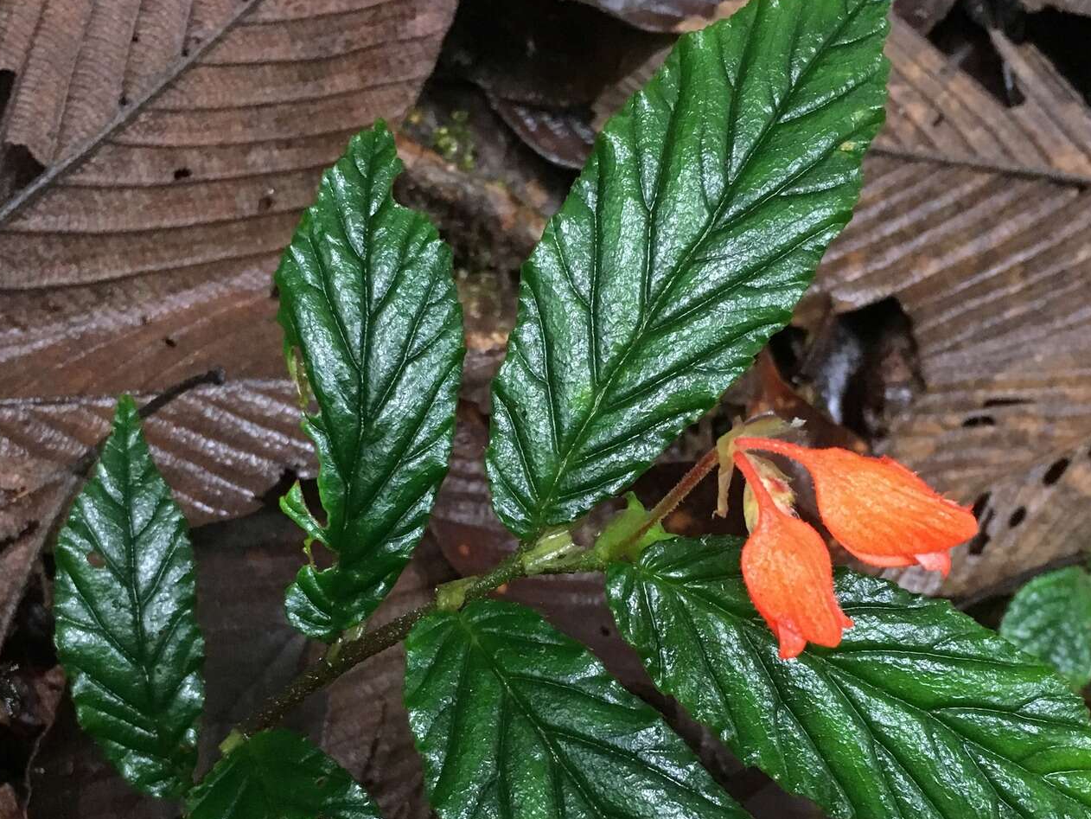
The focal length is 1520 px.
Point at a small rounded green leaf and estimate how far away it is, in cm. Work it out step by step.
Location: (132, 615)
Opposite edges: (122, 395), (150, 792)
Span in the image = √((150 - 122)² + (792 - 395)²) = 398 px
True span ≈ 5.0 cm
Distance from the camera = focal length · true span / span in the image = 1520 · 5.0 / 398 = 19.1 cm
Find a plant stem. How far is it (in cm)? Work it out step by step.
Location: (444, 601)
Opposite edges: (242, 728), (575, 544)
Span in the image = √((575 - 242)² + (728 - 544)²) = 380 px
True span ≈ 4.3 cm
Distance from the camera = focal length · true span / span in the image = 1520 · 4.3 / 380 = 17.2 cm
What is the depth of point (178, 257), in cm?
23.8
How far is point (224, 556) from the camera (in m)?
0.238
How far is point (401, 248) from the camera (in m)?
0.171
